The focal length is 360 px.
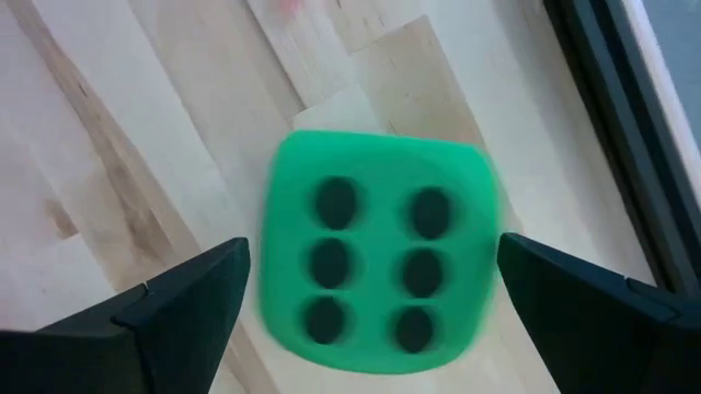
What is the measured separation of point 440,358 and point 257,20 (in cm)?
17.2

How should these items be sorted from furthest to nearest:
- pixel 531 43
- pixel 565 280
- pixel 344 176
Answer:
pixel 531 43 → pixel 344 176 → pixel 565 280

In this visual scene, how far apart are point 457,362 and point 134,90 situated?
0.229 metres

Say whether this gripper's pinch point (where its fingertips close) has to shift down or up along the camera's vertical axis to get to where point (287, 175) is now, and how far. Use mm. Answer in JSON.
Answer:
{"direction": "up", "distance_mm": 25}

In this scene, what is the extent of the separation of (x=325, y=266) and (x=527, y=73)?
14.3 cm

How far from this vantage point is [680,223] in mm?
171

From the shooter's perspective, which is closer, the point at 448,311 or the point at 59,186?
the point at 448,311

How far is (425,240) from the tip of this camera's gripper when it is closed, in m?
0.014

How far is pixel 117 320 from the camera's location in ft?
0.196

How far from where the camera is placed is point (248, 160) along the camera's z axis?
0.189 m

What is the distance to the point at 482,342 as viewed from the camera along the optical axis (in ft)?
0.648

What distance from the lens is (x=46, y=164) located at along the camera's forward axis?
0.631ft

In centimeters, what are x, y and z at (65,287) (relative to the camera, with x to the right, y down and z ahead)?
(-16.2, 5.2, 20.2)

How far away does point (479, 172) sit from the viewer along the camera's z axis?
0.113m

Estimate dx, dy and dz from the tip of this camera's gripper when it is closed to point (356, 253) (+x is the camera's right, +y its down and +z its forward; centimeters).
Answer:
(-0.8, -0.1, 0.2)

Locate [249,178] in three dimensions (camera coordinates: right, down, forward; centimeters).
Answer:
(-5.3, -0.9, 19.0)

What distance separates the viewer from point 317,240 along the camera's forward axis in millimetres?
111

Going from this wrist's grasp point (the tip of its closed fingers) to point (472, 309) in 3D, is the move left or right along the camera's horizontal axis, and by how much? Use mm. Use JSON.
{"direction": "right", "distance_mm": 29}

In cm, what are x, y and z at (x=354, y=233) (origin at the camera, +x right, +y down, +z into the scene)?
(0.2, 1.2, 11.1)

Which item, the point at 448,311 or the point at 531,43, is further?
the point at 531,43

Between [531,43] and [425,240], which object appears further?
[531,43]

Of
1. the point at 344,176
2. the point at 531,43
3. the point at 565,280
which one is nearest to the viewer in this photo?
the point at 565,280

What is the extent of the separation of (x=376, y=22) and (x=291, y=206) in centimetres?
11.6

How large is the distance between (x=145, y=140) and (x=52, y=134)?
51 millimetres

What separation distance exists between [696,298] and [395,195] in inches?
7.03

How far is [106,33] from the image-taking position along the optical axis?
0.597 ft

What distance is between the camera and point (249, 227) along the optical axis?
0.194m
